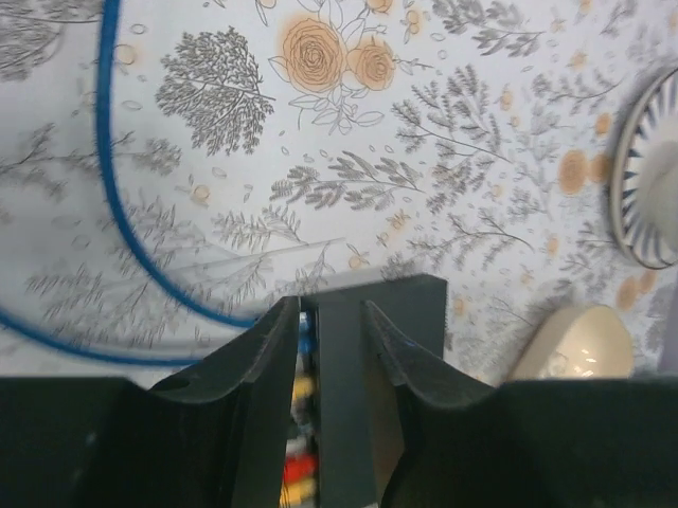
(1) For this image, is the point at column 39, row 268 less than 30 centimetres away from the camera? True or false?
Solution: true
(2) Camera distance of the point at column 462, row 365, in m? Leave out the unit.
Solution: 0.347
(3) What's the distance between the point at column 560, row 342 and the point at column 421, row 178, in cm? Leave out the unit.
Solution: 18.6
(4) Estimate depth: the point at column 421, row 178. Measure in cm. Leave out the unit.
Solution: 28.9
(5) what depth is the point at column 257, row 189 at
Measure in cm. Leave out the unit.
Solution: 23.7
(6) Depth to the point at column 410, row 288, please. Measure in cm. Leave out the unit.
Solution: 27.2
